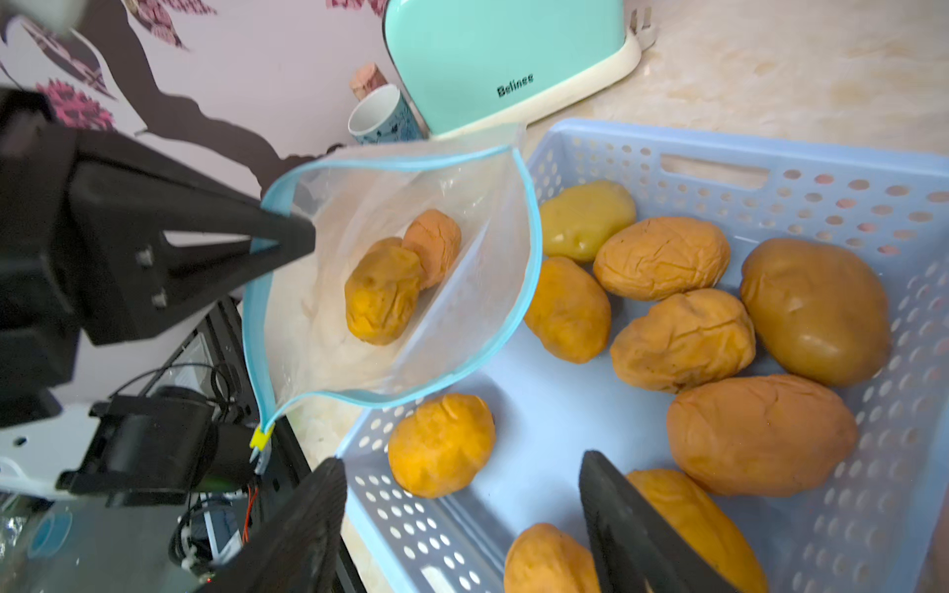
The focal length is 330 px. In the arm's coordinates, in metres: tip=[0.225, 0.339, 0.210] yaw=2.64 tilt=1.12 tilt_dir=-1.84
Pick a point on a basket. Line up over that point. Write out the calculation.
Basket: at (847, 205)
Where the gripper would land: (578, 509)
Offset right in the image ≈ 0.196 m
Offset up in the image ≈ 0.143 m
Image right, in the arm's axes = (cos(yaw), sin(yaw)) = (cos(2.64), sin(2.64)) = (-0.877, 0.481)
Image up, in the arm's axes = (-sin(yaw), cos(yaw)) = (-0.481, -0.877)
Move = offset right × image right + offset up × image up = 0.196 × (-0.877, 0.481) + 0.143 × (-0.481, -0.877) = (-0.241, -0.031) m
Goal = tip + move = (0.225, 0.339) + (-0.241, -0.031) = (-0.016, 0.308) m
Distance to move = √((-0.241)² + (-0.031)²) = 0.243 m
Lined up before the move (within 0.02 m)? 0.243 ≥ 0.02, so no
